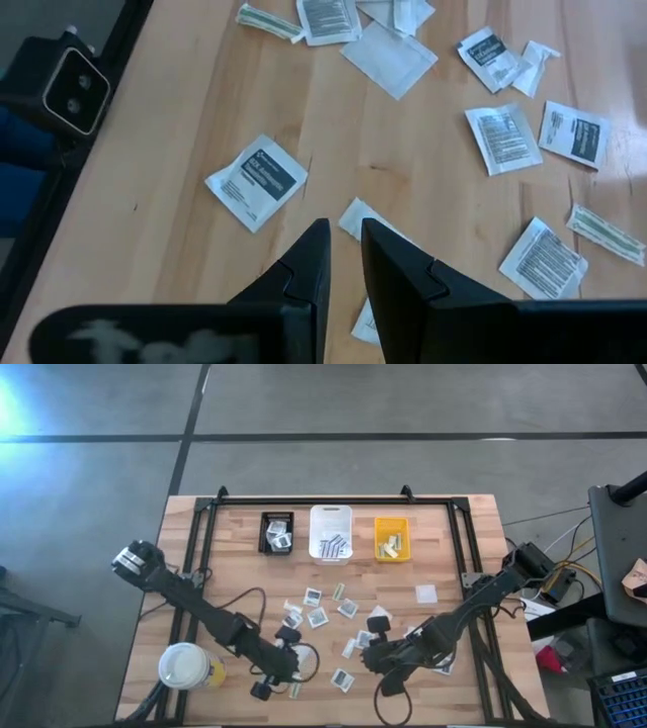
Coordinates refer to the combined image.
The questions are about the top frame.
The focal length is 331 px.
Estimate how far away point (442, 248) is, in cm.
23.5
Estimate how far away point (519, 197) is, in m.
0.255
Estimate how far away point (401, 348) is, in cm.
7.2
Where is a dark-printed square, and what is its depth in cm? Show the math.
Position in the image: (257, 179)
Endpoints: (228, 208), (285, 153)
Size in the image = √((285 − 228)² + (208 − 153)²) = 79 px
Actual size ≈ 5.6 cm
Distance = focal length × actual size ÷ size in the image = 331 × 5.6 ÷ 79 = 23.5 cm
